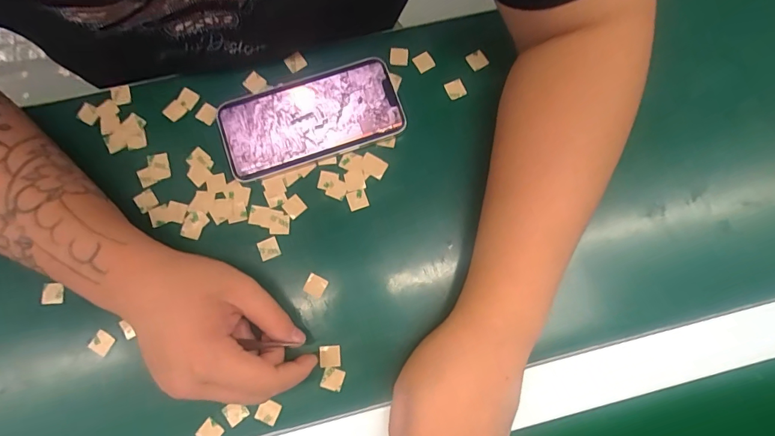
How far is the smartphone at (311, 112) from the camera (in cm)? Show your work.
Opposite edges: (225, 147), (397, 93)
Real size across the line of sight ≈ 14.9 cm
Size in pixels = √((397 − 225)² + (147 − 93)²) = 180 px
Focal length ≈ 420 px
Depth = focal length × real size ÷ size in pixels = 420 × 14.9 ÷ 180 = 34.8 cm
